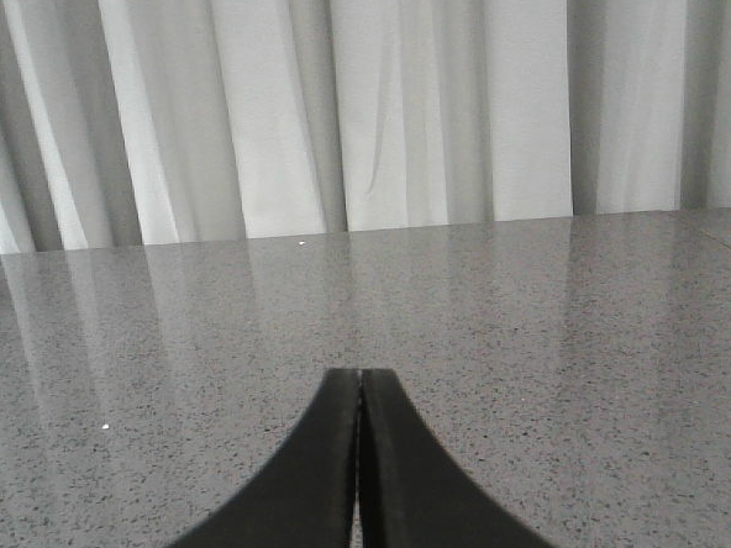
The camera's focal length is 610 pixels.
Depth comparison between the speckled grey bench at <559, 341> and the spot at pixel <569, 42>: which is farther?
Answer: The spot at pixel <569, 42>.
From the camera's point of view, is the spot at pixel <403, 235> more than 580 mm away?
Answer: Yep.
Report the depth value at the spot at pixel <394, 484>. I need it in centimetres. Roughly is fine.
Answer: About 8 cm.
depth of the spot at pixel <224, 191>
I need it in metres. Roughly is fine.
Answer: About 0.76 m.
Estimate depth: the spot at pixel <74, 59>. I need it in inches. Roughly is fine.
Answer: About 28 in.
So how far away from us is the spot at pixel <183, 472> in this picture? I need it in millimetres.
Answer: About 325 mm.
